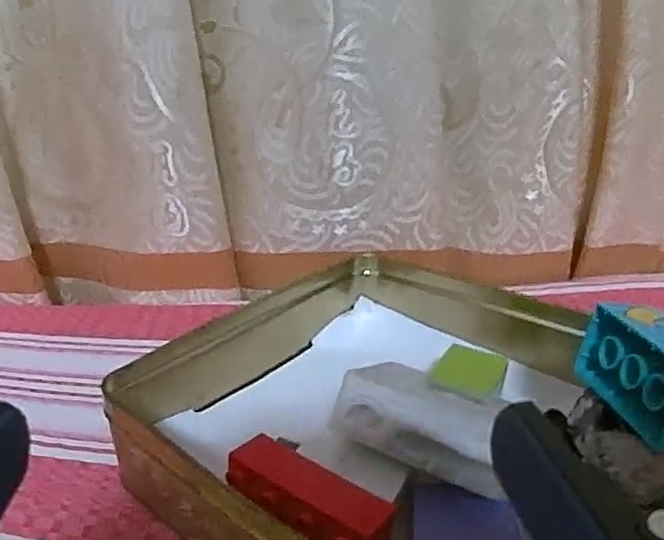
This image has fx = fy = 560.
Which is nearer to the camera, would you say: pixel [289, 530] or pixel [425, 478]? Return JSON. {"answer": "pixel [289, 530]"}
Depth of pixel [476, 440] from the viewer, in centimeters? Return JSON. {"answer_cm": 20}
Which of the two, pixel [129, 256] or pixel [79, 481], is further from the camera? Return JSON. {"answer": "pixel [129, 256]"}
